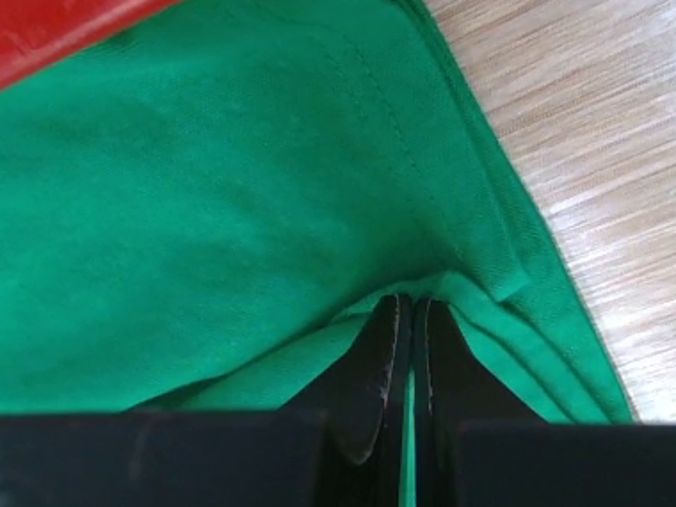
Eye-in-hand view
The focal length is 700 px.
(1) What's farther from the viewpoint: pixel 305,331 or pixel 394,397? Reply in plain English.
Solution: Probably pixel 305,331.
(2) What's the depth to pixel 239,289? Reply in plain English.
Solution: 178 mm from the camera.
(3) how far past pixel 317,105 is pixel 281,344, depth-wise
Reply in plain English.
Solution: Depth difference is 32 mm.
